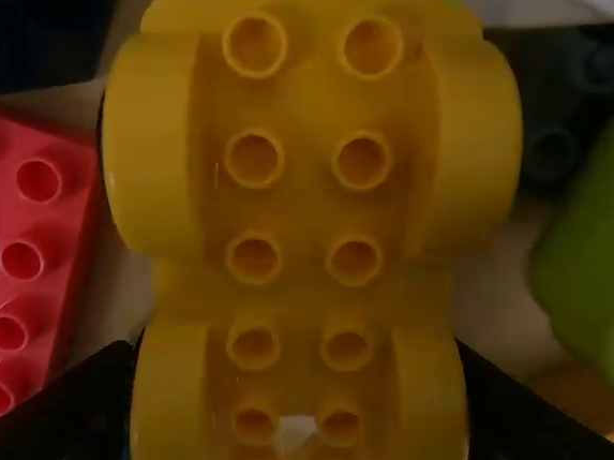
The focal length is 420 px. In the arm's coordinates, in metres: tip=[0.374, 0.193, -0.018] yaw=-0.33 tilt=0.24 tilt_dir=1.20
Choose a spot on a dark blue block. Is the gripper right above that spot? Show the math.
Dark blue block: at (19, 24)
Spot straight below the gripper: (282, 361)
Error right in the picture ≈ -0.037 m
Error up in the picture ≈ 0.067 m
Picture right, in the arm's axes = (cos(yaw), sin(yaw)) = (cos(-0.33), sin(-0.33)) = (0.946, -0.324)
Picture up, in the arm's axes = (-sin(yaw), cos(yaw)) = (0.324, 0.946)
Move = error right * picture right + error up * picture up = -0.037 * (0.946, -0.324) + 0.067 * (0.324, 0.946) = (-0.013, 0.075) m
Target = tip + move = (0.374, 0.193) + (-0.013, 0.075) = (0.361, 0.268) m
Length of the move = sqrt((-0.013)^2 + 0.075^2) = 0.076 m
Lined up (within 0.02 m)? 0.076 >= 0.02, so no
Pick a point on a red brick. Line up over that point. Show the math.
Red brick: at (9, 260)
Spot straight below the gripper: (282, 361)
Error right in the picture ≈ -0.053 m
Error up in the picture ≈ 0.027 m
Picture right, in the arm's axes = (cos(yaw), sin(yaw)) = (cos(-0.33), sin(-0.33)) = (0.946, -0.324)
Picture up, in the arm's axes = (-sin(yaw), cos(yaw)) = (0.324, 0.946)
Move = error right * picture right + error up * picture up = -0.053 * (0.946, -0.324) + 0.027 * (0.324, 0.946) = (-0.041, 0.043) m
Target = tip + move = (0.374, 0.193) + (-0.041, 0.043) = (0.333, 0.236) m
Length of the move = sqrt((-0.041)^2 + 0.043^2) = 0.059 m
Lined up to begin with (within 0.02 m)? 0.059 >= 0.02, so no
